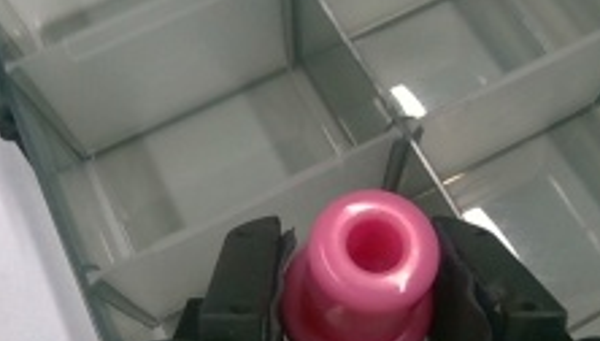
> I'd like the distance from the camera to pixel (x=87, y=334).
Pixel (x=87, y=334) appears at a camera distance of 0.138 meters.
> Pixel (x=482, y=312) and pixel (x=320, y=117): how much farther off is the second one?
Compared with pixel (x=482, y=312), pixel (x=320, y=117) is farther from the lens by 0.085 meters.
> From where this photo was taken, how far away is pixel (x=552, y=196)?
Along the camera's viewing axis, pixel (x=552, y=196) is 0.146 meters out.
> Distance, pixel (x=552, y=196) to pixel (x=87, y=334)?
The distance separating pixel (x=552, y=196) and pixel (x=87, y=334) is roughly 0.119 meters.
